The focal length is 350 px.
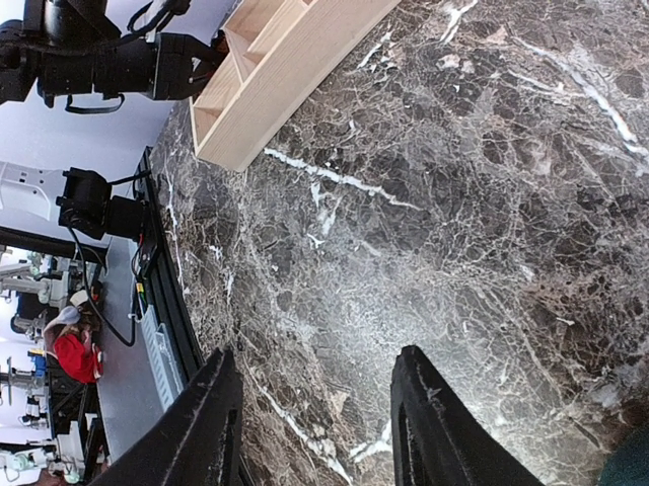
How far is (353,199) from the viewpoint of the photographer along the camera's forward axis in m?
0.224

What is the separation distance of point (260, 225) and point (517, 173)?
205 millimetres

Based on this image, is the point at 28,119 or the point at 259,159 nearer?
the point at 259,159

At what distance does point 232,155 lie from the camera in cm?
29.0

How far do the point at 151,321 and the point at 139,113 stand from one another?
412 mm

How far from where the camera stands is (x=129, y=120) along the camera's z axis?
0.590m

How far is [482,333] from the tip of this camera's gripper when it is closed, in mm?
106

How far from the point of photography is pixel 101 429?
0.607m

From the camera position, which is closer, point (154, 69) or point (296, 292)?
point (296, 292)

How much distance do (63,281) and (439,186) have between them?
1409 millimetres

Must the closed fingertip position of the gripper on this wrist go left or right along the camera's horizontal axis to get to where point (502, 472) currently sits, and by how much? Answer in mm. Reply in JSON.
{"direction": "right", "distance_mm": 26}

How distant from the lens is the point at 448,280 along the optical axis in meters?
0.168

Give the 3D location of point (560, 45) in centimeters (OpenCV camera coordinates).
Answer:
(13.4, -10.9, 13.5)

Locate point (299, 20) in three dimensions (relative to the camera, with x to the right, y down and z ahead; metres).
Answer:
(-0.011, -0.164, 0.220)

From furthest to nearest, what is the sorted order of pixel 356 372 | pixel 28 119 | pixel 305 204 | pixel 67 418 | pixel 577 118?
pixel 67 418 > pixel 28 119 > pixel 305 204 > pixel 356 372 > pixel 577 118

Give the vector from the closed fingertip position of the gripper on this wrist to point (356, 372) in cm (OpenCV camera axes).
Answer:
(2.4, 4.7, 11.6)

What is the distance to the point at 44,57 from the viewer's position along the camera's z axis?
0.689 ft

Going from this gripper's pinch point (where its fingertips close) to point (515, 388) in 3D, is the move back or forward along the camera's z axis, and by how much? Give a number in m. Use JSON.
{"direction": "forward", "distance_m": 0.051}

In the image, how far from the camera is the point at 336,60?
0.837 ft

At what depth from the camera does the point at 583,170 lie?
0.125 metres

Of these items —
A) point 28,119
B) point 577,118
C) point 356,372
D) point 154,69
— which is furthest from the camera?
point 28,119

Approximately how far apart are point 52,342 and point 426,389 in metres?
0.861

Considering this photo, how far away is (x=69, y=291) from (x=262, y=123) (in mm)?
1217

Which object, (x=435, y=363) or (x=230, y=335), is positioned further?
(x=230, y=335)

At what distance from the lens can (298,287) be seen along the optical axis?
9.65 inches

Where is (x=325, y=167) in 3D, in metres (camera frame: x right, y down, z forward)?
(0.008, -0.056, 0.249)

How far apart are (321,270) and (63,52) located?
28.9 centimetres
